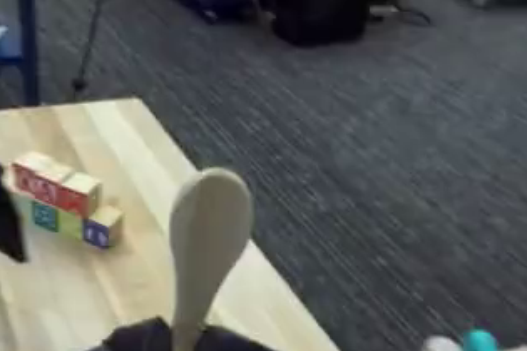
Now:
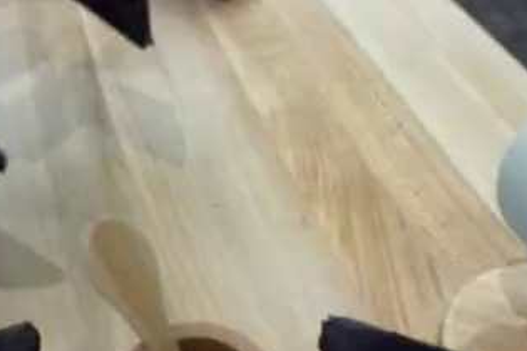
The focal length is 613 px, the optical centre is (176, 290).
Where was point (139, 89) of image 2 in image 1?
[41, 326]
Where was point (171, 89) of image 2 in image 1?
[66, 327]
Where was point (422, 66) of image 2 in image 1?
[247, 314]
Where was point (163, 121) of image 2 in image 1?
out of view
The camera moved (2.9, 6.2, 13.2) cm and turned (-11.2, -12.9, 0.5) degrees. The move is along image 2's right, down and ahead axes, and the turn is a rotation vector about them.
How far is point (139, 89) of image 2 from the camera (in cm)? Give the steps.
Same point in image 1: (41, 326)
Lens distortion: small
Without the rotation = (41, 326) rotated by (11.2, 12.9, -0.5) degrees = (181, 206)
Disparity in y = 206 - 89 = 117 px
Pixels from centre = 206 - 290 = -84 px
Depth = (focal length · move down - pixels from centre · move ahead) / disparity = (613 · 6.2 - (-84) · 13.2) / 117 = (3800.6 - (-1108.8)) / 117 = 4909.4 / 117 = 42.0 cm
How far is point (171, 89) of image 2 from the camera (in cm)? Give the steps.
Same point in image 1: (66, 327)
Lens distortion: small
Without the rotation = (66, 327) rotated by (11.2, 12.9, -0.5) degrees = (205, 207)
Disparity in y = 207 - 89 = 118 px
Pixels from centre = 207 - 290 = -83 px
Depth = (focal length · move down - pixels from centre · move ahead) / disparity = (613 · 6.2 - (-83) · 13.2) / 118 = (3800.6 - (-1095.6)) / 118 = 4896.2 / 118 = 41.5 cm
